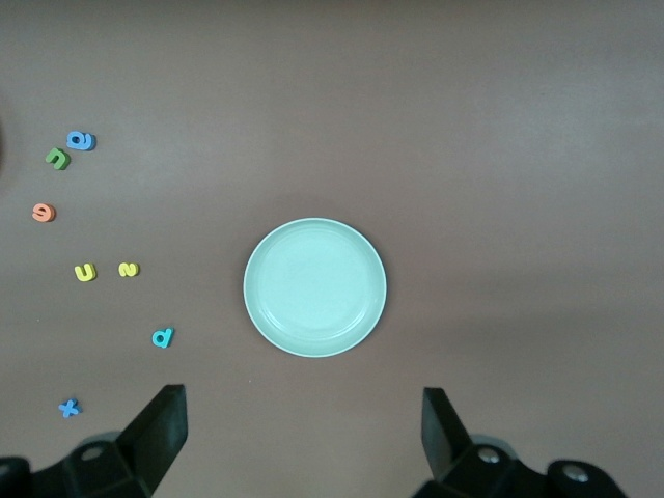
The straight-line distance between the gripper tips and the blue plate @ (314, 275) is 41.1 cm.
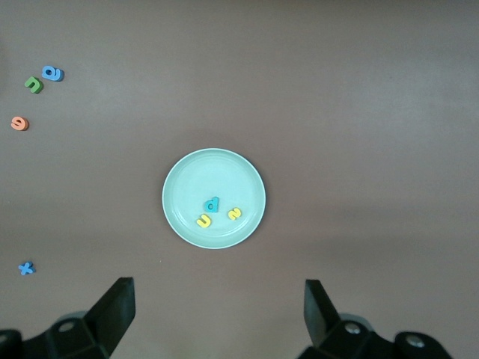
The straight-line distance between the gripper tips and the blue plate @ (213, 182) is 41.2 cm.
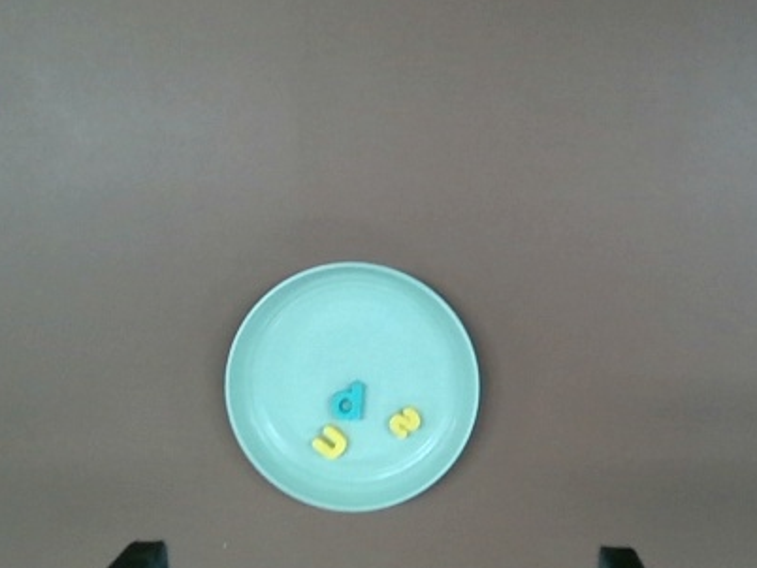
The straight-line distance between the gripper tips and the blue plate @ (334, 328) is 42.7 cm.
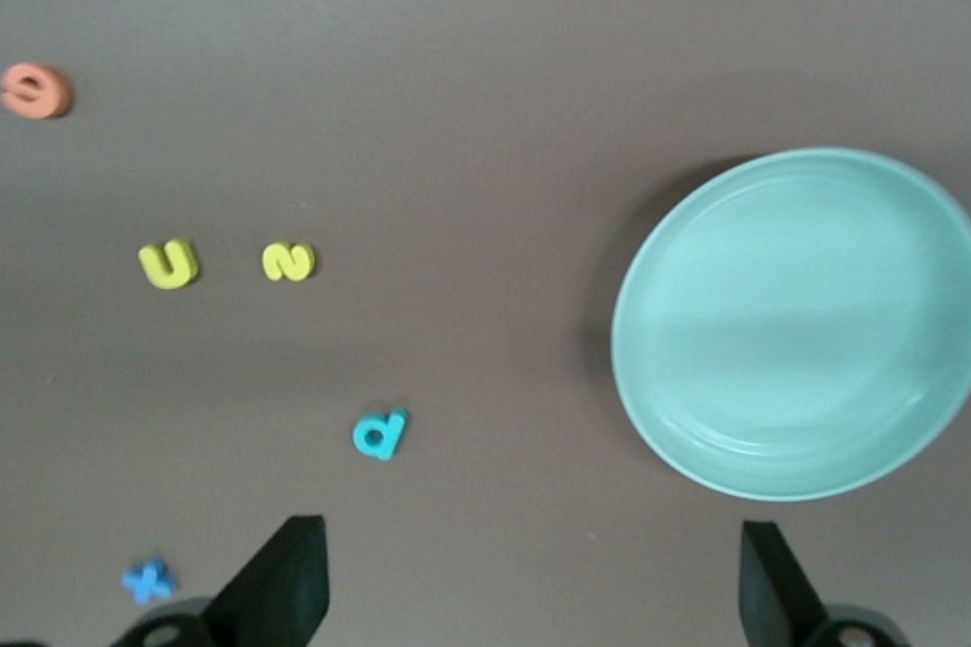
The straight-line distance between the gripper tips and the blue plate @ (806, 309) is 25.7 cm.
